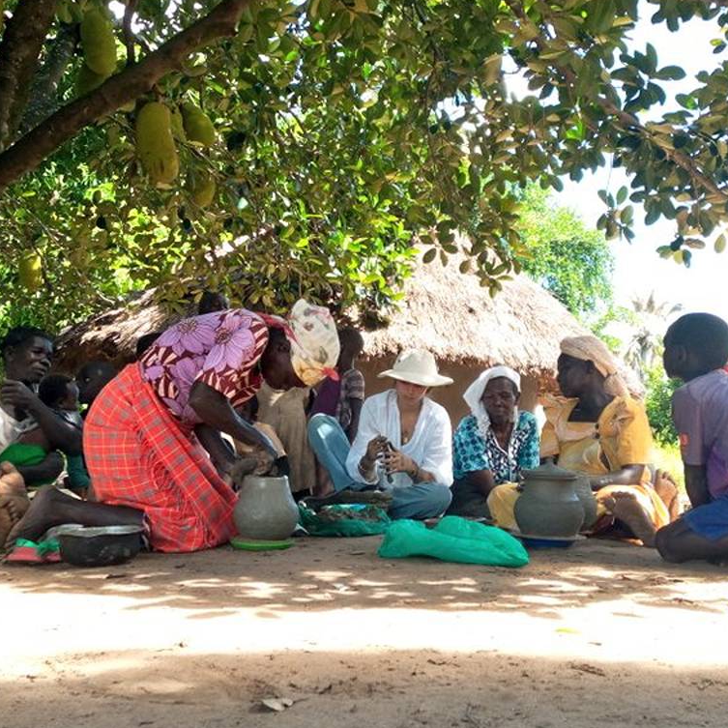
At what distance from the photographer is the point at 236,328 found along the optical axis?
471 centimetres

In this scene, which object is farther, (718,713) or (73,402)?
(73,402)

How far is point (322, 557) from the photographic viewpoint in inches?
192

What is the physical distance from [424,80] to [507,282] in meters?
7.04

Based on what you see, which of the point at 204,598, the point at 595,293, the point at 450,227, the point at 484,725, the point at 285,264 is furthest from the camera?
the point at 595,293

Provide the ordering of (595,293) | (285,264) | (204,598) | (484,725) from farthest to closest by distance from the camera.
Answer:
(595,293) → (285,264) → (204,598) → (484,725)

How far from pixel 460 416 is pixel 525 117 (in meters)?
6.90

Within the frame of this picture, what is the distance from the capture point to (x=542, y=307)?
12611mm

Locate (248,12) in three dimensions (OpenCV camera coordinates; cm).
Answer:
(-56, -170, 483)

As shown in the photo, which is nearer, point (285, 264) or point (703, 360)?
point (703, 360)

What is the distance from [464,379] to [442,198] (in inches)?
227

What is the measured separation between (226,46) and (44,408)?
2294 mm

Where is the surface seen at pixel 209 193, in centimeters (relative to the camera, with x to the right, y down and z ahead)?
(-93, -102, 603)

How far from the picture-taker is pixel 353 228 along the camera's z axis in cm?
731

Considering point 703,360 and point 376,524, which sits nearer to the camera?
point 703,360

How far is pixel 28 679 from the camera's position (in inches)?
105

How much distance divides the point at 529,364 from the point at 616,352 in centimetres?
1800

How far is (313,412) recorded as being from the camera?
8.14 m

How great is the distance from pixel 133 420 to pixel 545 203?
91.3 ft

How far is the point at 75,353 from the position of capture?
11.4m

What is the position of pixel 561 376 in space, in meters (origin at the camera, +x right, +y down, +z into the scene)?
(1.23, 0.08, 6.32)

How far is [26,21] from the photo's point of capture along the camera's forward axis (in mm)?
5308

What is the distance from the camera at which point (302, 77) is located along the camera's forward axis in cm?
671
